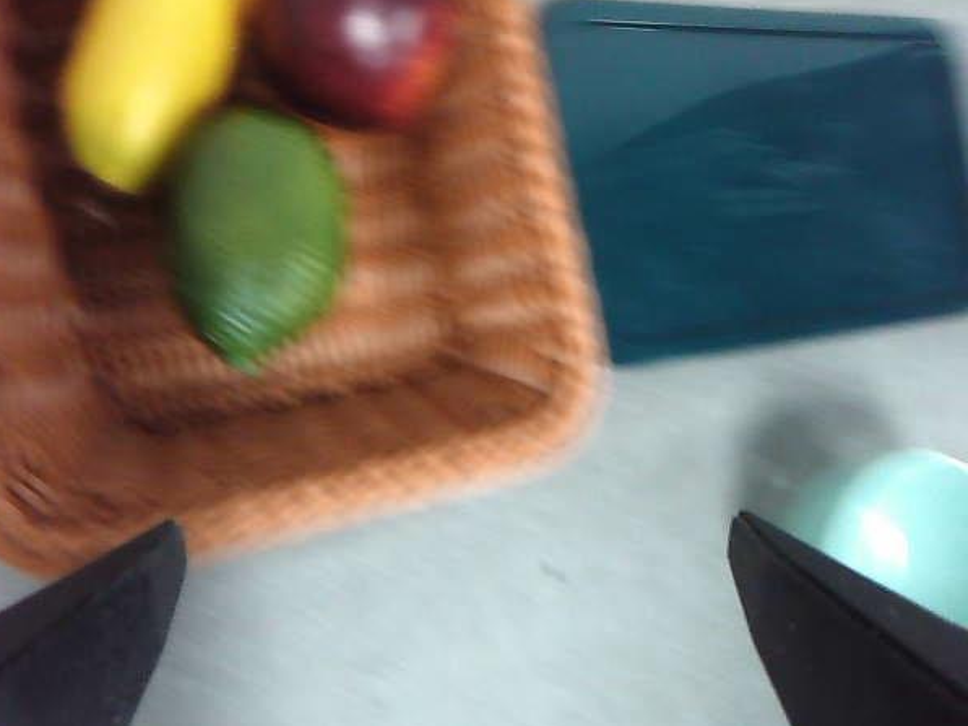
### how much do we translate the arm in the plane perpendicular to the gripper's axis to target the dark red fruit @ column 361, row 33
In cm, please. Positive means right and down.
-3.3, -8.6

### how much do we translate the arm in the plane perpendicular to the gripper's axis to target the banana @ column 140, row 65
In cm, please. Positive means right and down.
-10.2, -7.6

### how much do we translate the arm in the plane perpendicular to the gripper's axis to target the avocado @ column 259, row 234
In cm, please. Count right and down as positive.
-6.4, -2.7

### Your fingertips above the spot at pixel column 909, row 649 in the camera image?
yes

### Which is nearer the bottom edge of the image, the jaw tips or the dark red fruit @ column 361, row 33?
the jaw tips

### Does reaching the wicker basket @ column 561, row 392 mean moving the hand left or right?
right

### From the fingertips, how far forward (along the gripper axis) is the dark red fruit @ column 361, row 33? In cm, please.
15.4

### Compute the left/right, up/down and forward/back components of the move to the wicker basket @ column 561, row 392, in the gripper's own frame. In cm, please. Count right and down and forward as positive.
3.4, 3.0, 13.1

